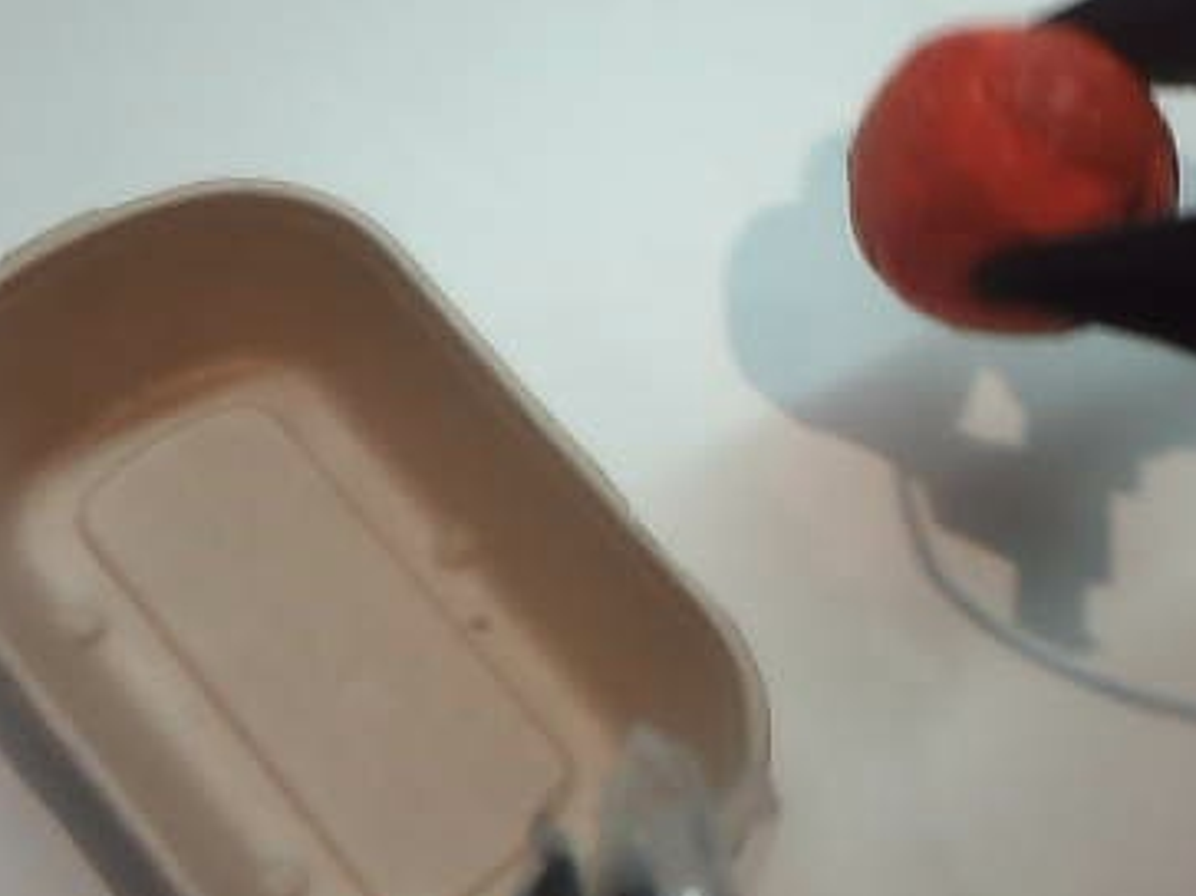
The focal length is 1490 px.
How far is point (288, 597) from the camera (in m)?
0.336
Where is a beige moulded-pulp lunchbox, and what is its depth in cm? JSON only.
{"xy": [344, 627], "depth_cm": 33.6}
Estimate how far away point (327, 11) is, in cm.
42.1
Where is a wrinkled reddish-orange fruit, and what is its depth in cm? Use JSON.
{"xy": [1009, 133], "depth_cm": 31.0}
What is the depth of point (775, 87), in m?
0.450
